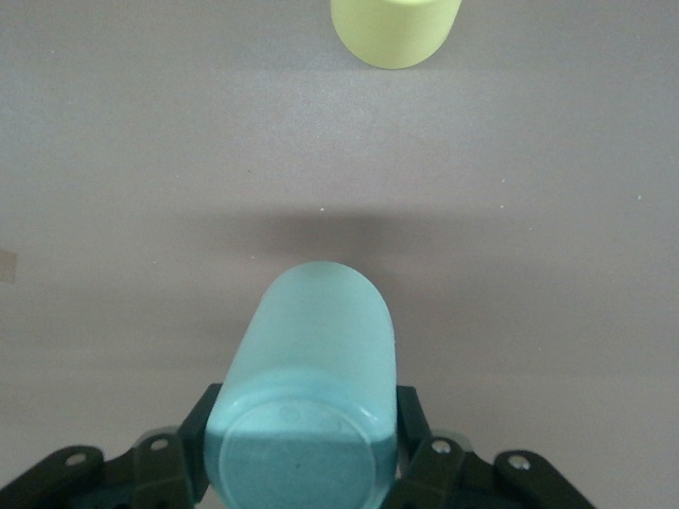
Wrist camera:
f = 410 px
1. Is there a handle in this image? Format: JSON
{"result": false}
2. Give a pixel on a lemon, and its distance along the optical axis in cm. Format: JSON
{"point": null, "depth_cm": null}
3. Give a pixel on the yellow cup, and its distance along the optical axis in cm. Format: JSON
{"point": [395, 25], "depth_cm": 20}
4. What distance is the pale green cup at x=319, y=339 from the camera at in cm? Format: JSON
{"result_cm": 13}
